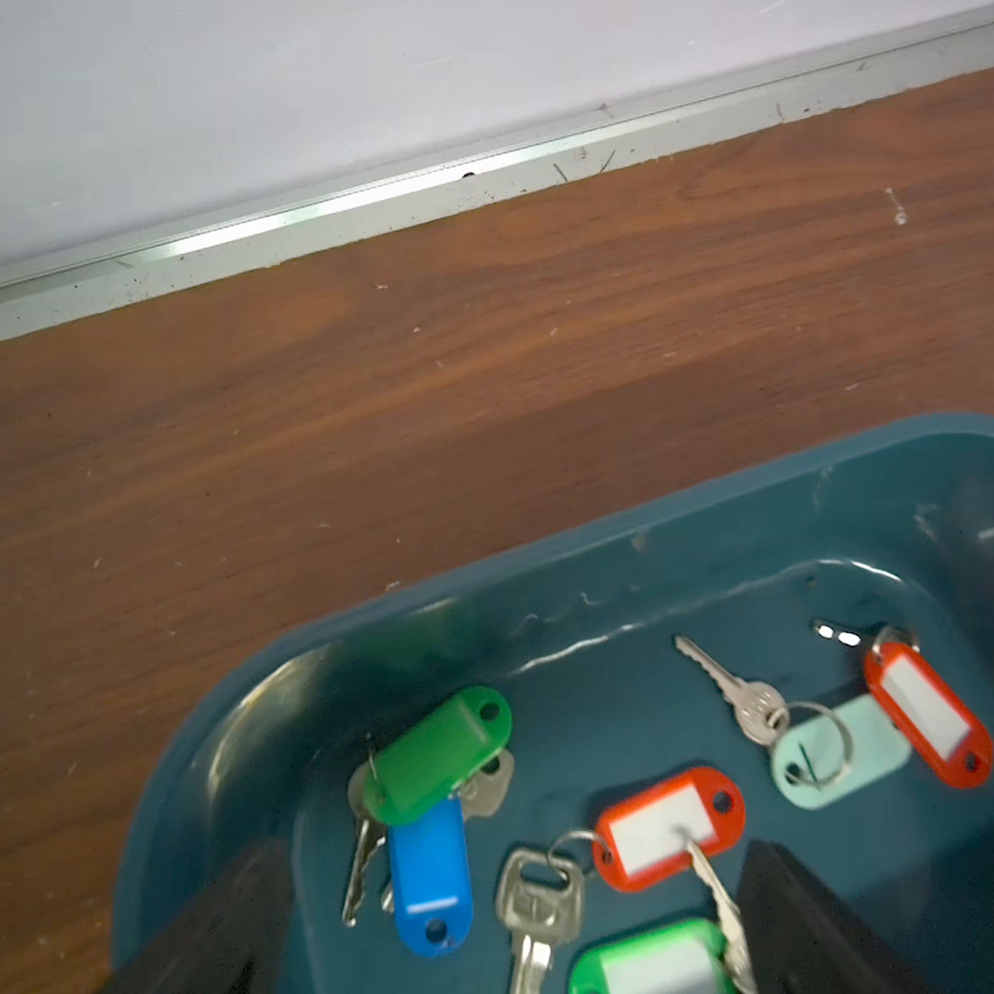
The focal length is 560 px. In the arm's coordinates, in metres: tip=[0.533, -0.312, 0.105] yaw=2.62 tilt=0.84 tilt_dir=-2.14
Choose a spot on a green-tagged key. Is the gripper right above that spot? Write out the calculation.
Green-tagged key: at (438, 754)
Where the gripper would land: (489, 816)
Offset right in the image ≈ -0.016 m
Offset up in the image ≈ 0.016 m
Image right, in the arm's axes = (cos(yaw), sin(yaw)) = (cos(2.62), sin(2.62)) = (-0.867, 0.498)
Image up, in the arm's axes = (-sin(yaw), cos(yaw)) = (-0.498, -0.867)
Move = offset right × image right + offset up × image up = -0.016 × (-0.867, 0.498) + 0.016 × (-0.498, -0.867) = (0.006, -0.022) m
New position = tip + move = (0.533, -0.312) + (0.006, -0.022) = (0.539, -0.334) m
Distance to move = √(0.006² + (-0.022)²) = 0.023 m
Lined up (within 0.02 m)? 0.023 ≥ 0.02, so no
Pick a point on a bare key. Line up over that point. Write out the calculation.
Bare key: at (538, 909)
Where the gripper would land: (489, 816)
Offset right in the image ≈ 0.014 m
Offset up in the image ≈ -0.023 m
Image right, in the arm's axes = (cos(yaw), sin(yaw)) = (cos(2.62), sin(2.62)) = (-0.867, 0.498)
Image up, in the arm's axes = (-sin(yaw), cos(yaw)) = (-0.498, -0.867)
Move = offset right × image right + offset up × image up = 0.014 × (-0.867, 0.498) + (-0.023) × (-0.498, -0.867) = (-0.001, 0.027) m
New position = tip + move = (0.533, -0.312) + (-0.001, 0.027) = (0.532, -0.285) m
Distance to move = √((-0.001)² + 0.027²) = 0.027 m
Lined up before the move (within 0.02 m)? 0.027 ≥ 0.02, so no
